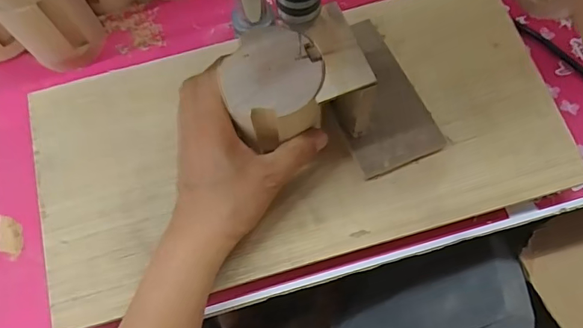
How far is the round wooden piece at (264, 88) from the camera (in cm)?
35.5
